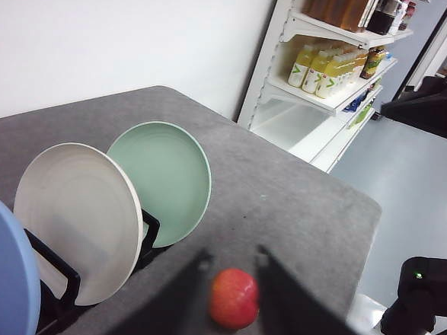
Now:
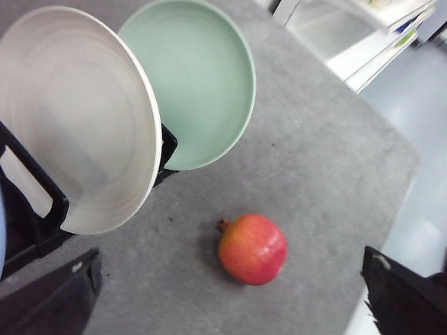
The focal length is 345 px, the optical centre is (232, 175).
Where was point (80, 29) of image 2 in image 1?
[79, 155]
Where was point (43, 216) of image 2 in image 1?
[61, 297]
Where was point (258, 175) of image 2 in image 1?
[235, 242]
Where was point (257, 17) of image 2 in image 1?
[219, 123]
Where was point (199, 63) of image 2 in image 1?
[168, 163]
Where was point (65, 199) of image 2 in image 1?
[77, 275]
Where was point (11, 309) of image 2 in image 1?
on the gripper
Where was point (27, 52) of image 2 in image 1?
[42, 177]
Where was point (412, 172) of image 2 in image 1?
[374, 220]
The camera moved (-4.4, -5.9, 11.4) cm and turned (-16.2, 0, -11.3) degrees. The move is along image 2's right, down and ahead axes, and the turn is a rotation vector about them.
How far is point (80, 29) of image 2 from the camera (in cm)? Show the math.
Same point in image 1: (79, 155)
Lens distortion: small
Without the rotation = (79, 155) rotated by (16.2, 0, 11.3) degrees = (85, 20)
Disparity in y = 20 − 29 = -9 px, too small to triangulate
Depth ≈ 30.6 cm
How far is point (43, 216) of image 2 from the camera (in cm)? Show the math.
Same point in image 1: (61, 297)
Lens distortion: small
Without the rotation = (61, 297) rotated by (16.2, 0, 11.3) degrees = (58, 162)
Disparity in y = 162 − 216 = -54 px
Pixels from centre = 162 − 175 = -13 px
Depth = (focal length × move down − pixels from centre × move ahead) ÷ disparity = (345 × (-5.9) − (-13) × 11.4) ÷ (-54) = (-2035.5 − (-148.2)) ÷ (-54) = -1887.3 ÷ (-54) = 34.9 cm
